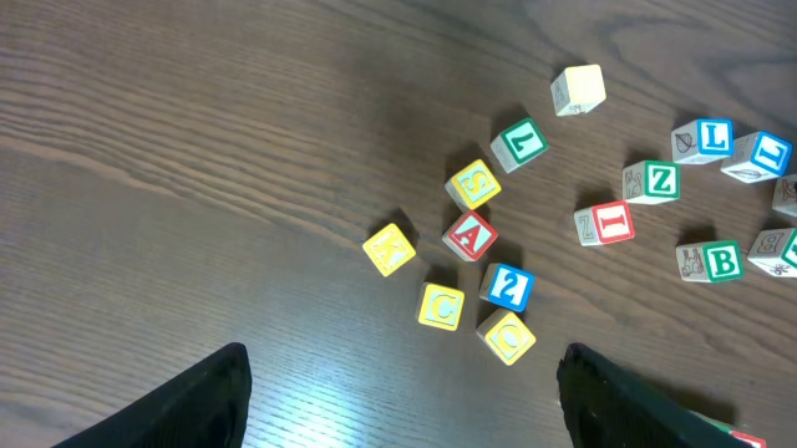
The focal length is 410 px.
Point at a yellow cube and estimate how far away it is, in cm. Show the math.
Location: (389, 249)
Edges: (376, 233), (401, 266)
Apparent size = √((401 - 376)² + (266 - 233)²) = 41 px
Actual size ≈ 3.1 cm
Depth = focal length · actual size / apparent size = 410 · 3.1 / 41 = 31.0 cm
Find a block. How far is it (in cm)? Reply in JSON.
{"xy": [577, 87], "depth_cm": 32.5}
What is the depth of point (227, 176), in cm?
33.4
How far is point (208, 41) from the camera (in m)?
0.344
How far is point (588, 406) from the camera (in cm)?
7.7
